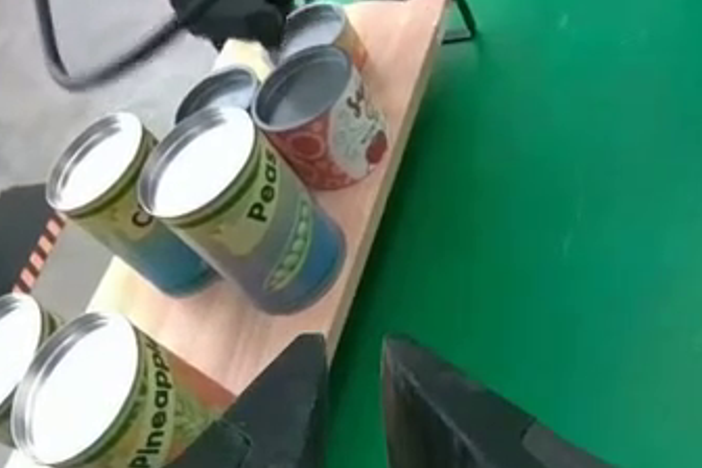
distance from camera to the can at <224, 193>: 0.301 m.
width across the can at <224, 193>: 0.058 m.
longest extent of the can at <224, 193>: 0.112 m.
